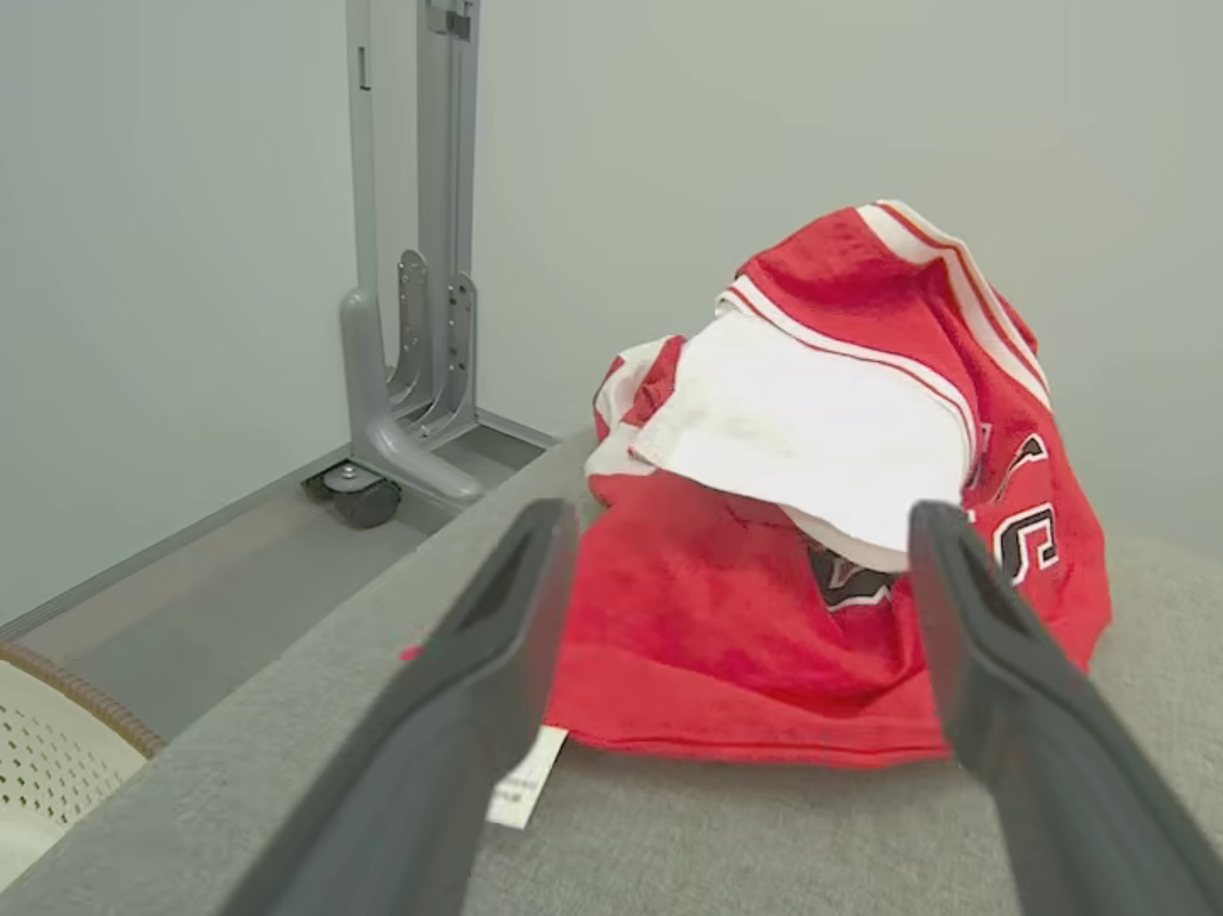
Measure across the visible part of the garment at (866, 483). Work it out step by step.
True size ≈ 20.0 cm
Edge pixels: (589, 469), (1083, 495)
Size in the image = √((1083 - 589)² + (495 - 469)²) = 495 px
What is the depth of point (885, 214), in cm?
33.6
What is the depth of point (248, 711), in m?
0.25
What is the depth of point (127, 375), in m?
0.59
